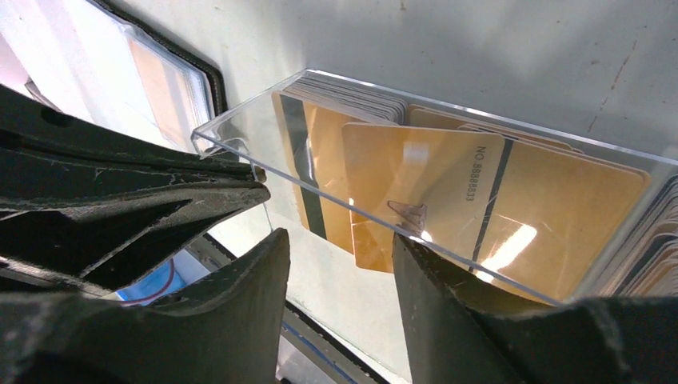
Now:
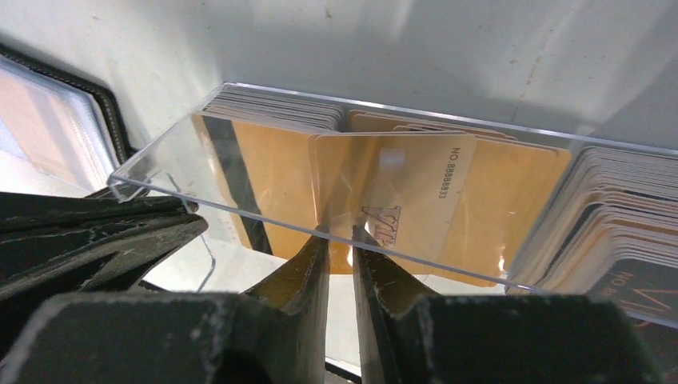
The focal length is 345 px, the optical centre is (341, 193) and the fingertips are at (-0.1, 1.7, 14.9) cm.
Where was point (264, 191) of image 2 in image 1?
[323, 169]
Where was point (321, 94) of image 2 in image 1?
[389, 87]
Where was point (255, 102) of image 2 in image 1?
[328, 88]
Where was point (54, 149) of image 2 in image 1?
[175, 119]
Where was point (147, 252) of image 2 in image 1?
[215, 207]
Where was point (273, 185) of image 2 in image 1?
[331, 164]
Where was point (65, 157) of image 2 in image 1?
[181, 127]
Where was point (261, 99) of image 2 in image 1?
[333, 86]
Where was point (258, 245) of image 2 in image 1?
[315, 227]
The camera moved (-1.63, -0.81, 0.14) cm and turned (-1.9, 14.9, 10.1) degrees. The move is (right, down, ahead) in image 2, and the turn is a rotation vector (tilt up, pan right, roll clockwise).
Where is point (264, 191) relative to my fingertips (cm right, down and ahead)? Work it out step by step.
In image 1: (323, 169)
Lens distortion: small
With the camera's turn undone = (323, 169) rotated by (1.9, -14.9, -10.1) degrees = (225, 168)
Disparity in x = 225 - 264 = -39 px
Pixels from centre = 225 - 341 = -116 px
Depth = (focal length * move right - pixels from centre * move ahead) / disparity = (345 * (-1.63) - (-116) * 0.14) / (-39) = (-562.35 - (-16.24)) / (-39) = -546.11 / (-39) = 14.0 cm
Right of the camera = (x - centre x) * depth / focal length = (264 - 341) * 14.0 / 345 = -3.1 cm
Down from the camera = (y - centre y) * depth / focal length = (191 - 193) * 14.0 / 345 = -0.1 cm
From the fingertips = (right, down, depth) - fingertips = (-3.1, -0.1, 14.0) - (-0.1, 1.7, 14.9) = (-3.0, -1.8, -0.9) cm
Is that point where the fingertips would close? no
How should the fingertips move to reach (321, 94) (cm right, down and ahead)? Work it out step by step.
In image 1: (389, 87)
Lens distortion: small
With the camera's turn undone = (389, 87) rotated by (1.9, -14.9, -10.1) degrees = (279, 75)
Disparity in x = 279 - 321 = -42 px
Pixels from centre = 279 - 341 = -62 px
Depth = (focal length * move right - pixels from centre * move ahead) / disparity = (345 * (-1.63) - (-62) * 0.14) / (-42) = (-562.35 - (-8.68)) / (-42) = -553.67 / (-42) = 13.2 cm
Right of the camera = (x - centre x) * depth / focal length = (321 - 341) * 13.2 / 345 = -0.8 cm
Down from the camera = (y - centre y) * depth / focal length = (94 - 193) * 13.2 / 345 = -3.8 cm
From the fingertips = (right, down, depth) - fingertips = (-0.8, -3.8, 13.2) - (-0.1, 1.7, 14.9) = (-0.7, -5.5, -1.7) cm
Is that point where the fingertips would close? no
